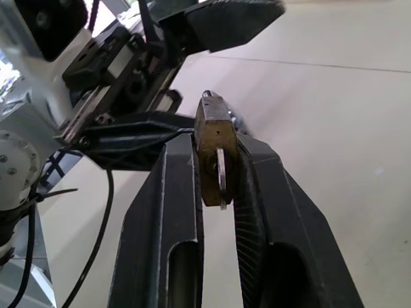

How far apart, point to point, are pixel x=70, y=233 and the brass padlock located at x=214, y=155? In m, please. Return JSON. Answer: {"result_m": 0.450}
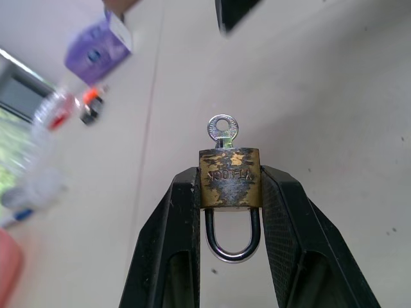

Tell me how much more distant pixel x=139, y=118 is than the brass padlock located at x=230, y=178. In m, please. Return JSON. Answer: {"result_m": 0.256}
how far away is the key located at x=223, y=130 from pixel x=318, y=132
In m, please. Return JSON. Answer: {"result_m": 0.102}
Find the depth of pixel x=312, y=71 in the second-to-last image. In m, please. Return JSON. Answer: {"result_m": 0.378}
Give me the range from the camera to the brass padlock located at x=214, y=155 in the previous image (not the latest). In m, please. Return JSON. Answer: {"result_m": 0.090}
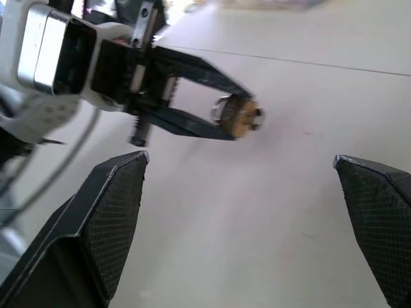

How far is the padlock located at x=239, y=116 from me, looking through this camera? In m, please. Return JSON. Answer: {"result_m": 0.170}
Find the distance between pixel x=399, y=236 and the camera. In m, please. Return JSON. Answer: {"result_m": 0.066}
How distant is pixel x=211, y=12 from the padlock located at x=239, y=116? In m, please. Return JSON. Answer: {"result_m": 0.540}
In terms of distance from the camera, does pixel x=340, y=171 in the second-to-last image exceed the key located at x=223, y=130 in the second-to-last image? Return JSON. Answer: {"result": true}
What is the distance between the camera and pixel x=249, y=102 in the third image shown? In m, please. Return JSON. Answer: {"result_m": 0.172}
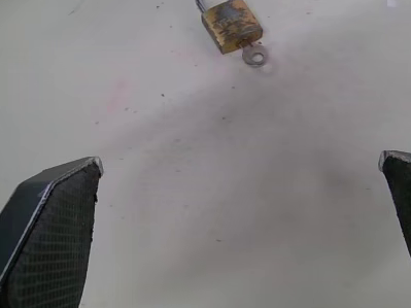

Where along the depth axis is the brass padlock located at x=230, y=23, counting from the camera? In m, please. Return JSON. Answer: {"result_m": 0.203}
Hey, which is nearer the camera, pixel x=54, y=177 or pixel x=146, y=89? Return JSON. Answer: {"result": "pixel x=54, y=177"}
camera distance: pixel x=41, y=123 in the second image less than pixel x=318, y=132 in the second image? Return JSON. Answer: {"result": false}
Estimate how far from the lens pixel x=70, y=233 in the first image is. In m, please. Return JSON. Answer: {"result_m": 0.478}
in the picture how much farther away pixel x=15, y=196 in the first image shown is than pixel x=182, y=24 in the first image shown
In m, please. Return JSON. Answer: {"result_m": 0.043}
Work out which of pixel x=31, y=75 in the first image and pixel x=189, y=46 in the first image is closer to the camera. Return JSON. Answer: {"result": "pixel x=31, y=75 in the first image"}
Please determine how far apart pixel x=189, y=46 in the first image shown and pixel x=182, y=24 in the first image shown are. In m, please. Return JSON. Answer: {"result_m": 0.014}
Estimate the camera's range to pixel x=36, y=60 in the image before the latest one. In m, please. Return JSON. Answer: {"result_m": 0.124}
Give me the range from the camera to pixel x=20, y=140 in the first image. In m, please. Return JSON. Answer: {"result_m": 0.212}
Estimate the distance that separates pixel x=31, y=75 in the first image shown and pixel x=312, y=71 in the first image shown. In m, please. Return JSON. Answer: {"result_m": 0.305}
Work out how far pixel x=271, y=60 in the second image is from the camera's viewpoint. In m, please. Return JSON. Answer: {"result_m": 0.247}
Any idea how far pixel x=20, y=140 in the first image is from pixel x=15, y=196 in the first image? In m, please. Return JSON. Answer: {"result_m": 0.043}
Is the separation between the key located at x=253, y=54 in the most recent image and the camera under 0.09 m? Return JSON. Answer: {"result": false}
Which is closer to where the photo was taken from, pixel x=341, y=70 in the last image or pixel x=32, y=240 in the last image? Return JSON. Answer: {"result": "pixel x=32, y=240 in the last image"}
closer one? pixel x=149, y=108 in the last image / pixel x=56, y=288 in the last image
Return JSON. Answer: {"result": "pixel x=56, y=288 in the last image"}
